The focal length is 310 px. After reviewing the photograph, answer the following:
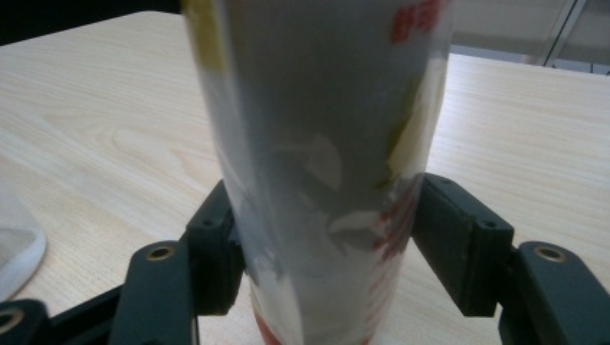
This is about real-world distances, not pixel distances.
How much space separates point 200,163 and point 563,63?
146.6 cm

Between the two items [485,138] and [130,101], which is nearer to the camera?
[485,138]

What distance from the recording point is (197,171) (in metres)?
0.23

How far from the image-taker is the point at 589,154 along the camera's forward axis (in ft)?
0.76

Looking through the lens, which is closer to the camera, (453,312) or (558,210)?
(453,312)

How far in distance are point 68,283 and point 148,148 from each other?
0.12 m

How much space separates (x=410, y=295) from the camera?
0.15m

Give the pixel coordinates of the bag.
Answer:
(324,107)

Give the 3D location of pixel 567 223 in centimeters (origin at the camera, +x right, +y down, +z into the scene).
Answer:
(15.5, 3.0, 18.3)

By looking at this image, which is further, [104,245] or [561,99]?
[561,99]

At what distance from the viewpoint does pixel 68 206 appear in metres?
0.21

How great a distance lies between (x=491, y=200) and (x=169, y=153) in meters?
0.23

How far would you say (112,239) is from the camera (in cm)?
18.3

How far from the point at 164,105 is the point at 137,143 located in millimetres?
66

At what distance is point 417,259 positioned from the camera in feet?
0.55

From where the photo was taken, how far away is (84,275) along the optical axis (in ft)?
0.54

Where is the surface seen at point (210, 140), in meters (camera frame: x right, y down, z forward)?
(-0.078, -0.027, 0.261)

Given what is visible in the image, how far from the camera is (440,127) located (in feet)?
0.87
